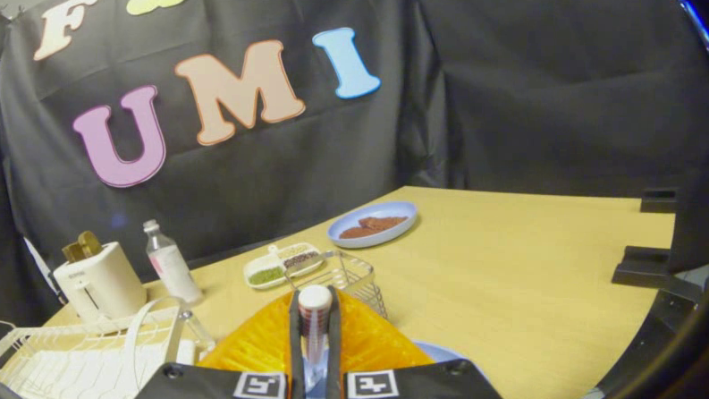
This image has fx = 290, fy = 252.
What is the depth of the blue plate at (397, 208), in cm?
66.5
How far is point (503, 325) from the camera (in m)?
0.22
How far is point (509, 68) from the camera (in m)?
0.75
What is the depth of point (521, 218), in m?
0.42
